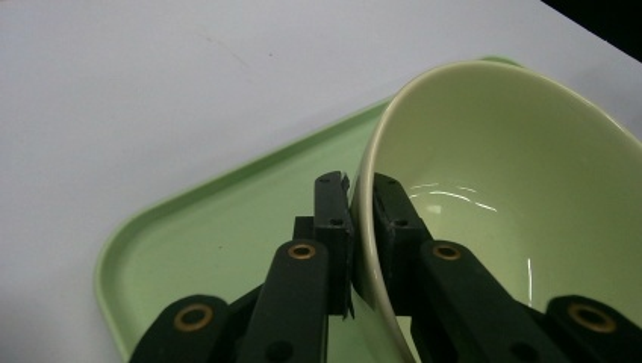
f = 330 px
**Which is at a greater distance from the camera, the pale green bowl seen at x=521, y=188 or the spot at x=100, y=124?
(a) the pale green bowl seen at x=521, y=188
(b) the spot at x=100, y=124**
(b) the spot at x=100, y=124

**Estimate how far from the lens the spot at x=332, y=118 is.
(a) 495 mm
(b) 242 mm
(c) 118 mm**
(b) 242 mm

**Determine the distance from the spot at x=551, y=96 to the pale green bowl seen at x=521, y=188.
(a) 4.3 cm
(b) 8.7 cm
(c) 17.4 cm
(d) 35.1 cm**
(a) 4.3 cm

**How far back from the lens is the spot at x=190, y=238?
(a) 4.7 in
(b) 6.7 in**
(b) 6.7 in

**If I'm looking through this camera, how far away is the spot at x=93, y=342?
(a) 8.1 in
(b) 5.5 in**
(b) 5.5 in

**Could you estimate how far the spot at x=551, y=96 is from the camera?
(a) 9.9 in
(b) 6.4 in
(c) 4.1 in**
(c) 4.1 in

